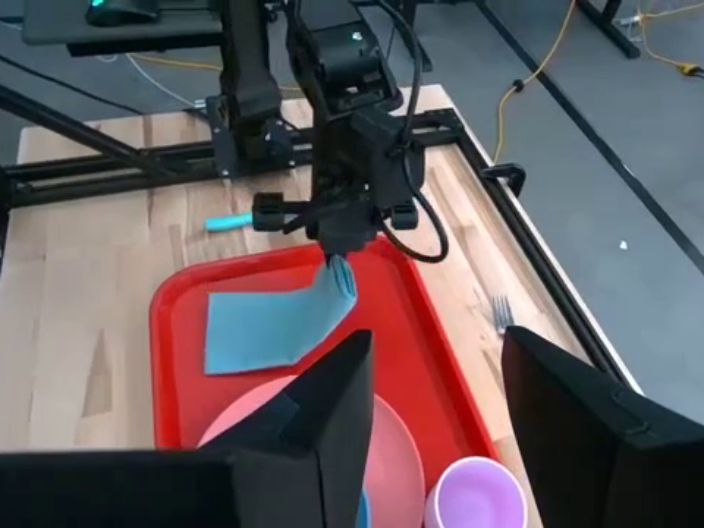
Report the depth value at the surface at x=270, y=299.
64.7 cm
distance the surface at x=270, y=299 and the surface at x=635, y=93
290.9 cm
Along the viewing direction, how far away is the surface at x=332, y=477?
6.5 cm
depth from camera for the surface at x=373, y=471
51.3 cm
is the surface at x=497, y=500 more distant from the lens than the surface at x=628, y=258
no
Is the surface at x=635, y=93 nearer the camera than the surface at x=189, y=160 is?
no
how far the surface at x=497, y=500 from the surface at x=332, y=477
46.7 cm
